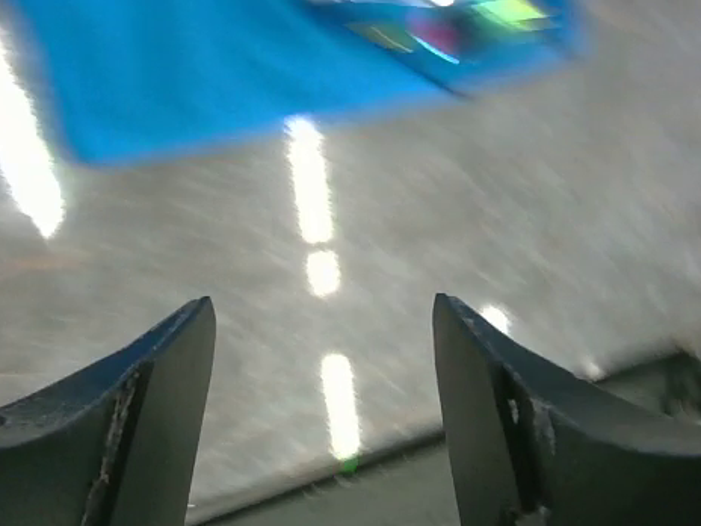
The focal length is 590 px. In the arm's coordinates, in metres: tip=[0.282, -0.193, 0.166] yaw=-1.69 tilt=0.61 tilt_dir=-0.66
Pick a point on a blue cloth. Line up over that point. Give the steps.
Blue cloth: pixel (177, 53)
Spot straight below the gripper: (218, 168)
Error right in the picture ~ -0.017 m
Error up in the picture ~ 0.055 m
Picture right, in the arm's axes = (cos(yaw), sin(yaw)) = (cos(-1.69), sin(-1.69)) = (-0.119, -0.993)
Picture up, in the arm's axes = (-sin(yaw), cos(yaw)) = (0.993, -0.119)
Move = error right * picture right + error up * picture up = -0.017 * (-0.119, -0.993) + 0.055 * (0.993, -0.119) = (0.057, 0.010) m
New position = tip + move = (0.282, -0.193) + (0.057, 0.010) = (0.339, -0.183) m
Length of the move = sqrt(0.057**2 + 0.010**2) = 0.058 m
Lined up already (within 0.02 m)? 0.058 >= 0.02, so no
